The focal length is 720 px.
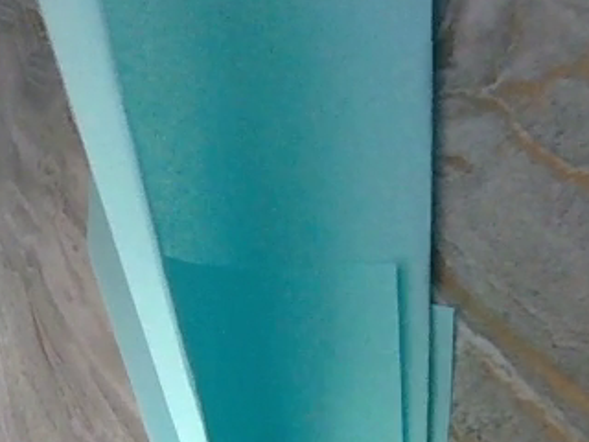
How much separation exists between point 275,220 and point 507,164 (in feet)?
0.098

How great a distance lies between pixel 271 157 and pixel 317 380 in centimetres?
2.9

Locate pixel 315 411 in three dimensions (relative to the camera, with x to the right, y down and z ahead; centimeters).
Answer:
(0.3, 2.4, 8.9)

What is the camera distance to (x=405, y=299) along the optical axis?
0.083m

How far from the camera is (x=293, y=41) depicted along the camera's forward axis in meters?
0.090

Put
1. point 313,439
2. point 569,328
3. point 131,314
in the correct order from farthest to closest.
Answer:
point 131,314, point 313,439, point 569,328

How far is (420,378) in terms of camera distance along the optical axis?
0.080 metres

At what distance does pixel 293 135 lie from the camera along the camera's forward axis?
91 mm

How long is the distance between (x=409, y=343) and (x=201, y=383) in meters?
0.031

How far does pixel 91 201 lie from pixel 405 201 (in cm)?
9.5

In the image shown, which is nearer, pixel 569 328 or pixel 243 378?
pixel 569 328

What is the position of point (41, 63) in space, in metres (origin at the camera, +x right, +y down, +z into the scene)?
(-0.066, -0.041, 0.187)

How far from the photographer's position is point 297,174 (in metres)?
0.090

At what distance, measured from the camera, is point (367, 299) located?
8.6 centimetres

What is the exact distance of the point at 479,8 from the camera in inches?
3.10

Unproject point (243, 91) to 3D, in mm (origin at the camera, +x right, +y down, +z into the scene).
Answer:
(-7, -16, 93)

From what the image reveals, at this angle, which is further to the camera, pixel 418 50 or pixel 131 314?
pixel 131 314

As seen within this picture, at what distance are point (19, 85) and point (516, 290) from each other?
17.1cm

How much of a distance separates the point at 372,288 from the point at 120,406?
78 mm

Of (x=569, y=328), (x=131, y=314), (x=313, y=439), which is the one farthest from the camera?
(x=131, y=314)

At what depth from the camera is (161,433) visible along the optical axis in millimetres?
127

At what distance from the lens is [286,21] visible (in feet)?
0.295
